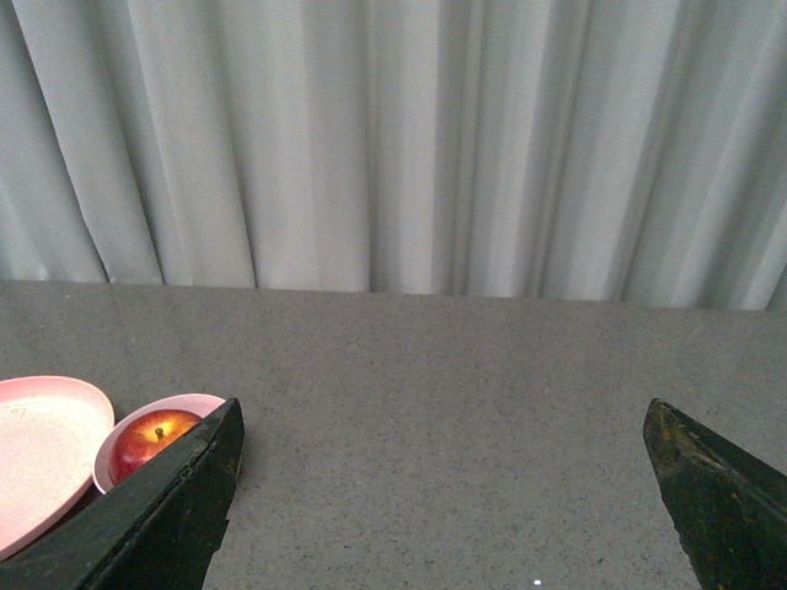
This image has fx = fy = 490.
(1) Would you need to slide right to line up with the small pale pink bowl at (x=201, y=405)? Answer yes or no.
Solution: No
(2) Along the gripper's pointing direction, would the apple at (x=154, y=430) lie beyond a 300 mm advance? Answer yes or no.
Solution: No
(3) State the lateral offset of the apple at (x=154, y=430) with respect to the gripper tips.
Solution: 20.9 cm left
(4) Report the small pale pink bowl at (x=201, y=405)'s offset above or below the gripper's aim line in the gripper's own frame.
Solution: 25.2 cm down
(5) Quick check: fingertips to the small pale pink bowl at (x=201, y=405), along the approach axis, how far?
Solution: 27.9 cm
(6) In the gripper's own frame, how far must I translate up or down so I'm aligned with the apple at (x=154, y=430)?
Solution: 22.8 cm down
